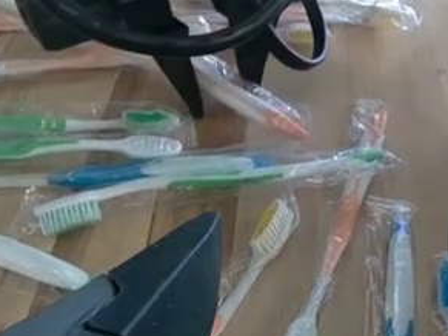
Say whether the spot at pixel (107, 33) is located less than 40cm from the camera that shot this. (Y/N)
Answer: Y
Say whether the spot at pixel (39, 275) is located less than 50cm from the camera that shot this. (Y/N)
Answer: Y
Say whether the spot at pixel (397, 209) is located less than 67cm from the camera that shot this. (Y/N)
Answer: Y
